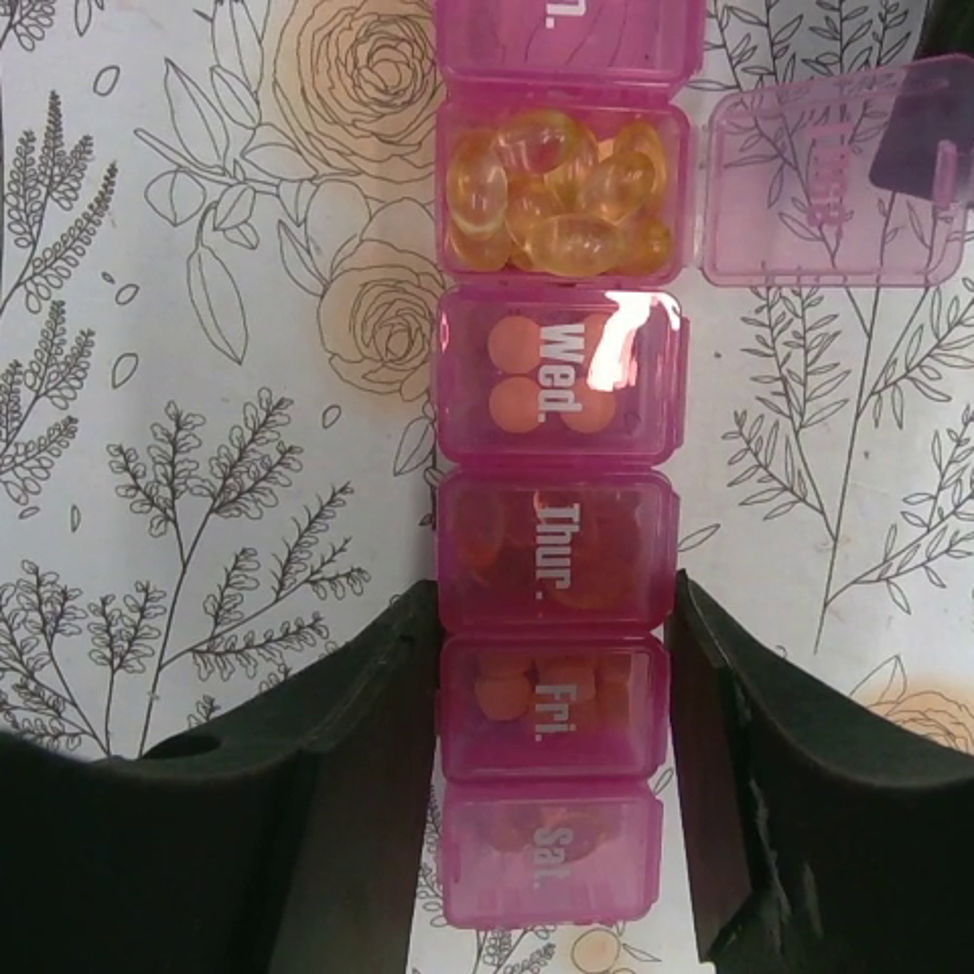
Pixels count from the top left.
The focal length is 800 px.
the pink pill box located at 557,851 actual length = 0.039 m
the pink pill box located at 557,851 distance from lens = 0.141 m
